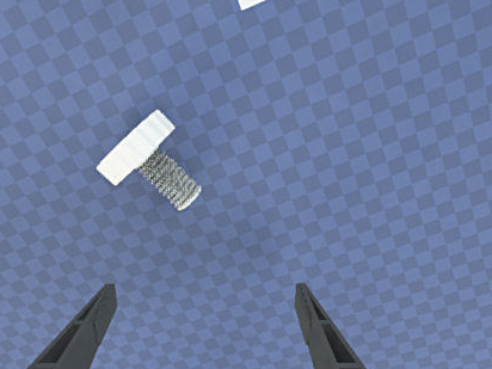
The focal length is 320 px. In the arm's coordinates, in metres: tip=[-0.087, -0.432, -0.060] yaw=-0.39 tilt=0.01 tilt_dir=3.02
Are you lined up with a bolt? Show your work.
Bolt: at (153, 163)
Spot straight below the gripper: (209, 256)
Gap right in the picture ≈ -0.023 m
Gap up in the picture ≈ 0.065 m
Picture right, in the arm's axes = (cos(yaw), sin(yaw)) = (cos(-0.39), sin(-0.39)) = (0.925, -0.380)
Picture up, in the arm's axes = (-sin(yaw), cos(yaw)) = (0.380, 0.925)
Move = gap right * picture right + gap up * picture up = -0.023 * (0.925, -0.380) + 0.065 * (0.380, 0.925) = (0.003, 0.069) m
Target = tip + move = (-0.087, -0.432) + (0.003, 0.069) = (-0.084, -0.363) m
Length of the move = sqrt(0.003^2 + 0.069^2) = 0.069 m
Lined up (within 0.02 m)? 0.069 >= 0.02, so no
